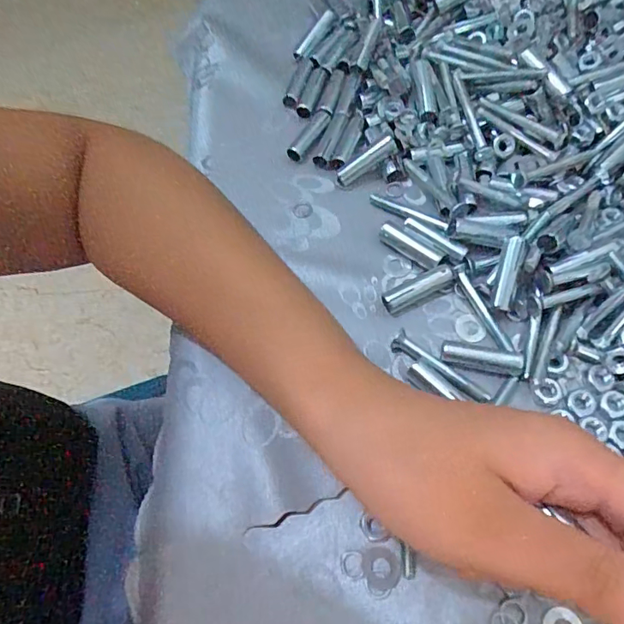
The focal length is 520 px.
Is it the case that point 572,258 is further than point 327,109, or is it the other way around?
point 327,109

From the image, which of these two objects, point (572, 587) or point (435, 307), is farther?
point (435, 307)

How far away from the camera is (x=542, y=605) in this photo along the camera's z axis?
0.216 metres

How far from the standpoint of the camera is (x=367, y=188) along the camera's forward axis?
322mm

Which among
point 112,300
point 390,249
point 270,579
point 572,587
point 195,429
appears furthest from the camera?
point 112,300

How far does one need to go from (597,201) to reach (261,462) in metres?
0.239

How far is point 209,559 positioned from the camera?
0.764ft

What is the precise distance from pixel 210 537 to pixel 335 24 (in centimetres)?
34.4

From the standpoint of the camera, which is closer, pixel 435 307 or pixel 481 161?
pixel 435 307

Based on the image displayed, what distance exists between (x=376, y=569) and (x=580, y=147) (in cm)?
26.6

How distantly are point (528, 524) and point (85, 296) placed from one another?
1.100 m

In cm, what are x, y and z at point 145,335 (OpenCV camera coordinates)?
(-36.4, 5.1, 112.6)

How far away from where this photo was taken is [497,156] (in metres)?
0.311

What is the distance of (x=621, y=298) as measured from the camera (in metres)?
0.252

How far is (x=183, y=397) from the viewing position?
268 mm

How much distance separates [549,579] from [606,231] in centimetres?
20.6

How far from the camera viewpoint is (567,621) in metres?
0.213

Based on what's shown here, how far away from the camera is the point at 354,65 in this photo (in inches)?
13.61

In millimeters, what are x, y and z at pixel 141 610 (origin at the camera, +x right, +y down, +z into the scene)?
(-78, 137, 236)

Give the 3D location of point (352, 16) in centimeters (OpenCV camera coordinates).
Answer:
(3.0, -22.0, 38.5)

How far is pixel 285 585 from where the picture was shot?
0.736 feet

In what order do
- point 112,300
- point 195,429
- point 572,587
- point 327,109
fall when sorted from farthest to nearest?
point 112,300 → point 327,109 → point 195,429 → point 572,587

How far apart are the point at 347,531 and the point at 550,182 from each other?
227 millimetres
